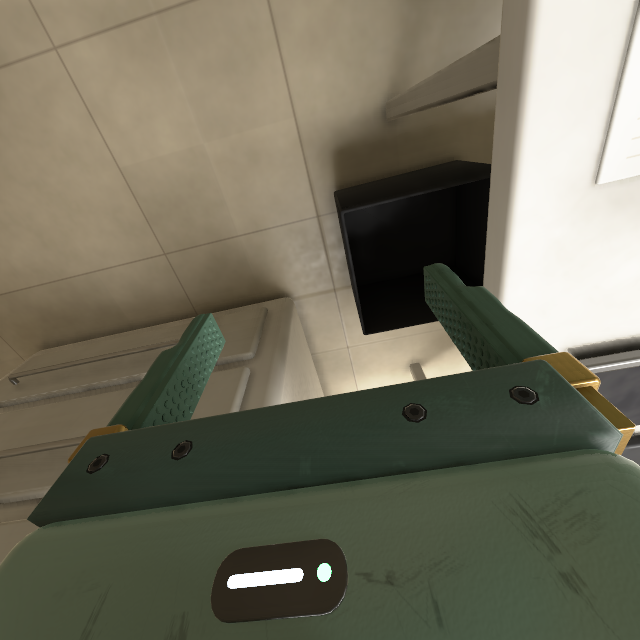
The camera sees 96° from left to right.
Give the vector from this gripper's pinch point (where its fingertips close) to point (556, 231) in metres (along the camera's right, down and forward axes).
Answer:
(0.249, -0.086, 0.149)

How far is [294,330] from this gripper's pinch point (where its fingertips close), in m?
0.919

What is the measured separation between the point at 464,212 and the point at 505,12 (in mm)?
793

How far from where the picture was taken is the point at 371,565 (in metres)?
0.038

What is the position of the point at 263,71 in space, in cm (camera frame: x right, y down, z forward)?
(-16.1, -70.9, 82.2)

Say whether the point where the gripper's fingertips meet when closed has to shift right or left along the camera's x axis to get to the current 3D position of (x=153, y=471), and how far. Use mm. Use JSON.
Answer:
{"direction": "left", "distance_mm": 33}

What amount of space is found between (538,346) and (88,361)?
120.3 cm

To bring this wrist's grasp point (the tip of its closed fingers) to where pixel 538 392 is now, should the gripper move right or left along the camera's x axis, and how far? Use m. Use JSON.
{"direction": "right", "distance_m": 0.043}

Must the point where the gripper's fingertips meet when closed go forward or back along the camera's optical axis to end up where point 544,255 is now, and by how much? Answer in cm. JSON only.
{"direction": "forward", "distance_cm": 16.3}

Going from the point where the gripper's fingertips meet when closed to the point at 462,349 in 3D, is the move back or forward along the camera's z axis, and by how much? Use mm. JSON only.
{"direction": "back", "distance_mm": 43}

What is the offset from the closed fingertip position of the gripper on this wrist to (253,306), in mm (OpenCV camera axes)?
(-268, -47, 1013)

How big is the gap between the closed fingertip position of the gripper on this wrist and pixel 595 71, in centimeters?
30.9

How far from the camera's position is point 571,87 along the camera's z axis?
239 millimetres

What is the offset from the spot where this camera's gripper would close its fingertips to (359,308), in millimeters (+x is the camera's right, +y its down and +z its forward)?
(117, -26, 688)

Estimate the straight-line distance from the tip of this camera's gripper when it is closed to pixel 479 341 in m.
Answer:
0.081

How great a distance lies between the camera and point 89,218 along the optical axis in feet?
3.368

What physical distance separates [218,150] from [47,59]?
48.7cm

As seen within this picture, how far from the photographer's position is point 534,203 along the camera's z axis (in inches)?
11.29

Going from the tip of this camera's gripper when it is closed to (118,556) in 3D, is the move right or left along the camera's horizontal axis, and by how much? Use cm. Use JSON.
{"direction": "left", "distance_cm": 3.1}

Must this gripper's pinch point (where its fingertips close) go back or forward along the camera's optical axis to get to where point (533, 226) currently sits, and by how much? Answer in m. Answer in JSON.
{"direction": "forward", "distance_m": 0.146}
